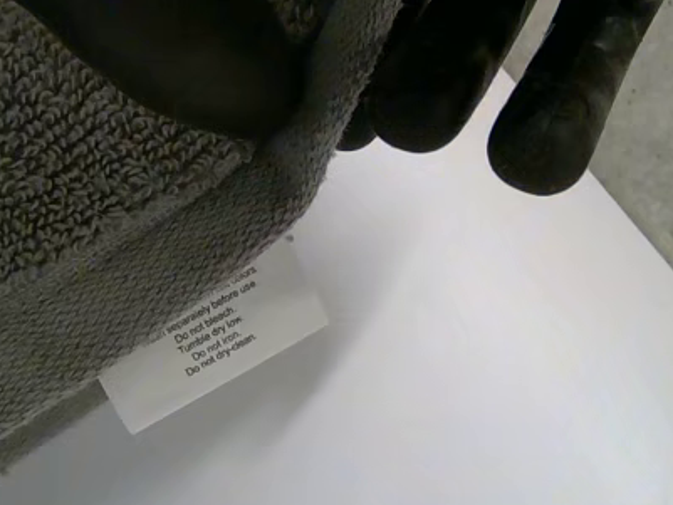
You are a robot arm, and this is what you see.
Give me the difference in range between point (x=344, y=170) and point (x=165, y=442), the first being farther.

around 0.117 m

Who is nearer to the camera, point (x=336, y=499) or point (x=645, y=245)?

point (x=336, y=499)

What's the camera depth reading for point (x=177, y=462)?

around 0.169 m

